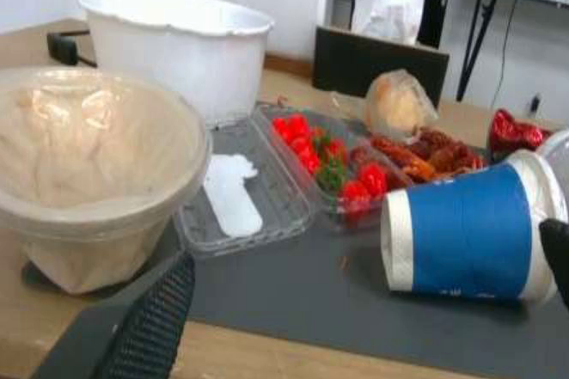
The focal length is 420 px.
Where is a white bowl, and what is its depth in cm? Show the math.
Position in the image: (192, 43)
Endpoints: (92, 36), (260, 73)
Apparent size = sqrt((260 - 92)^2 + (73 - 36)^2) = 172 px
Physical size: about 18.0 cm
Depth = focal length * physical size / apparent size = 420 * 18.0 / 172 = 44.0 cm
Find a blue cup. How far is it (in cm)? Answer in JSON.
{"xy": [459, 236], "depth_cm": 27.8}
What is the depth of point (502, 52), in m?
2.800
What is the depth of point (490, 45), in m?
2.786
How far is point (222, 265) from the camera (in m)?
0.294
